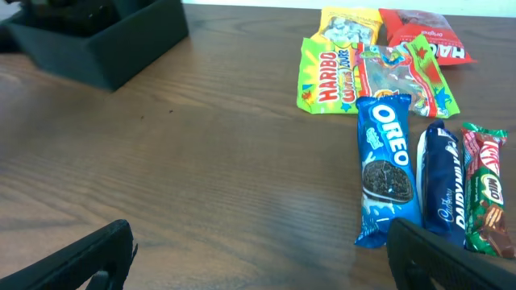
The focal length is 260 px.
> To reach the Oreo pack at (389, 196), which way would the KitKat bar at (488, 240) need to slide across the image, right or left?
left
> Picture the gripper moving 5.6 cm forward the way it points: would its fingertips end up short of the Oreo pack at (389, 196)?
yes
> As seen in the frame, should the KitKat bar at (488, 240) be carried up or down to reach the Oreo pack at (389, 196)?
up
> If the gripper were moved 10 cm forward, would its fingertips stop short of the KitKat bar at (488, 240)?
no
